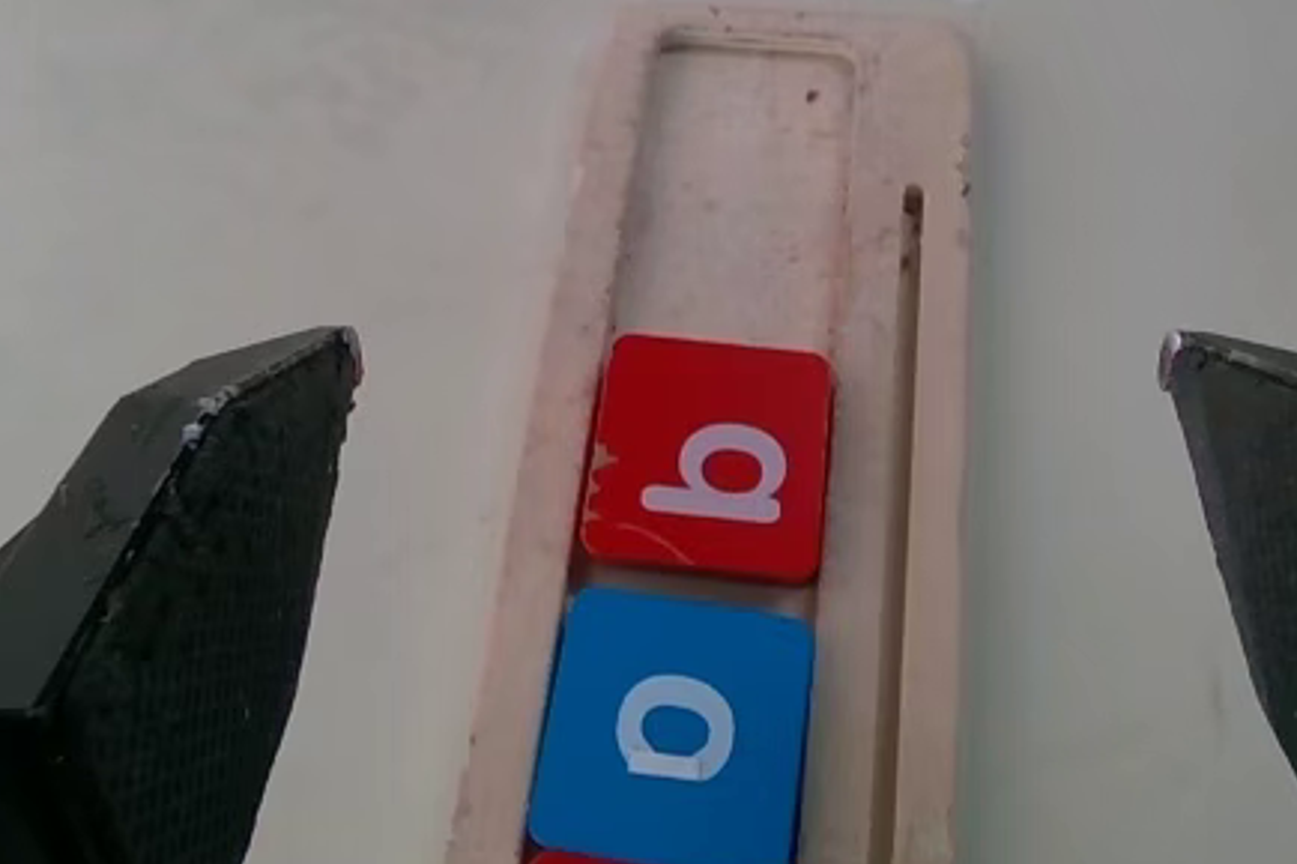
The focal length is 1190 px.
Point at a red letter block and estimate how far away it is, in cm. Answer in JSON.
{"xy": [712, 429], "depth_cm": 15.7}
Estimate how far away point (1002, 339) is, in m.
0.171
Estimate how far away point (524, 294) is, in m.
0.179
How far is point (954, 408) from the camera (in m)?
0.163
